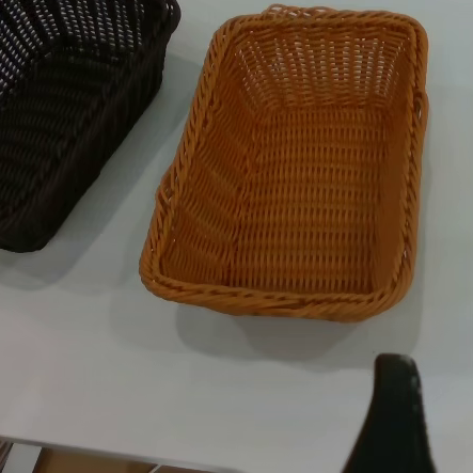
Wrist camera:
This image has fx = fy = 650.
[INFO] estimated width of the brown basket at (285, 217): 18.7 centimetres
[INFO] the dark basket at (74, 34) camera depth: 67.6 centimetres
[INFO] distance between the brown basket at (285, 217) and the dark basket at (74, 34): 32.1 centimetres
